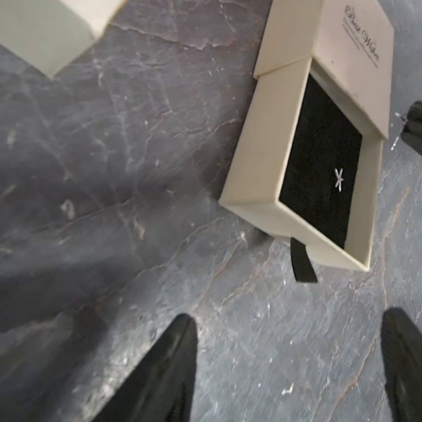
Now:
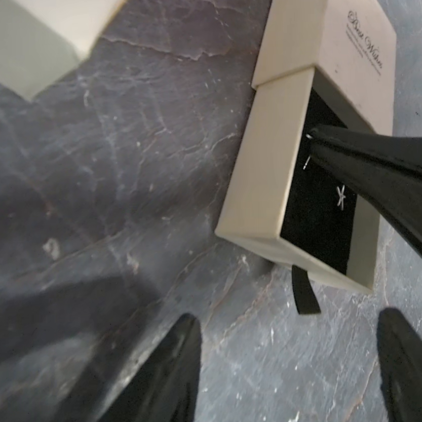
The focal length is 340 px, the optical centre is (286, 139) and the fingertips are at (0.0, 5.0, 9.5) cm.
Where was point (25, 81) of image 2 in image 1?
[47, 59]
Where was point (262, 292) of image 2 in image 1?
[259, 268]
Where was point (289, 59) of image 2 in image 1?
[287, 50]
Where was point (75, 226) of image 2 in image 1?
[89, 191]
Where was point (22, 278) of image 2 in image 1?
[42, 232]
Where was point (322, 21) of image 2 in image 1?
[319, 15]
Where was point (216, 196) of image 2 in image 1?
[217, 175]
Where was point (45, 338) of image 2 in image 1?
[61, 285]
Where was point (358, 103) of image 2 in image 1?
[354, 92]
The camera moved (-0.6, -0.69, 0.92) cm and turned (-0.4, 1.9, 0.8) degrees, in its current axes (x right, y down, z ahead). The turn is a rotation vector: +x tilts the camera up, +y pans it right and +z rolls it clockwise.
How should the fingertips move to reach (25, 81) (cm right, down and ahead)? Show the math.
Match in image 1: (47, 59)
Lens distortion: small, but non-square pixels can throw off triangulation
Depth: about 7.7 cm
Right of the camera = (x - centre x) * depth / focal length = (25 - 286) * 7.7 / 340 = -5.9 cm
Down from the camera = (y - centre y) * depth / focal length = (81 - 139) * 7.7 / 340 = -1.3 cm
Offset = (right, down, depth) - fingertips = (-5.9, -1.3, 7.7) - (0.0, 5.0, 9.5) = (-5.9, -6.3, -1.8) cm
Would the fingertips close on that exact spot? no
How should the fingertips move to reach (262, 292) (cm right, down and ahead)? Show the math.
Match in image 1: (259, 268)
Lens distortion: small
Corrected for the turn = (259, 268) rotated by (0.4, -1.9, -0.8) degrees = (249, 266)
Parallax in y = 266 - 292 = -26 px
Pixels from centre = 266 - 139 = 127 px
Depth = (focal length * move down - pixels from centre * move ahead) / parallax = (340 * (-0.69) - 127 * 0.92) / (-26) = (-234.6 - 116.84) / (-26) = -351.44 / (-26) = 13.5 cm
Right of the camera: about -1.0 cm
Down from the camera: about 5.7 cm
Offset = (right, down, depth) - fingertips = (-1.0, 5.7, 13.5) - (0.0, 5.0, 9.5) = (-1.0, 0.7, 4.0) cm
Would the fingertips close on that exact spot? no
